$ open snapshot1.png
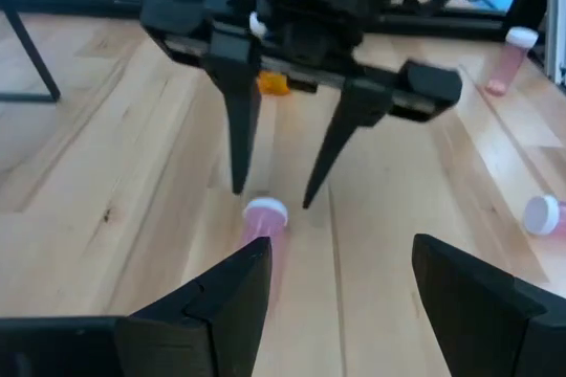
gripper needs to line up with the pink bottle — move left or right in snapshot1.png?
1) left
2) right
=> 2)
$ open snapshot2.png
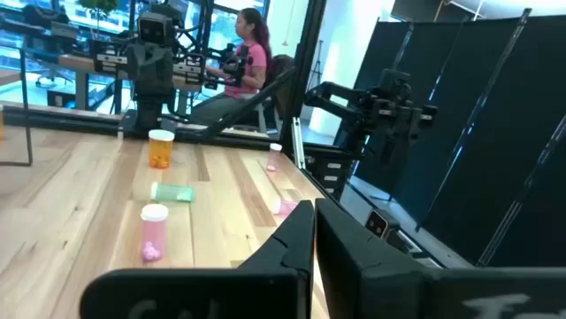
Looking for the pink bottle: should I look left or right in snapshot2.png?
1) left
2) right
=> 1)
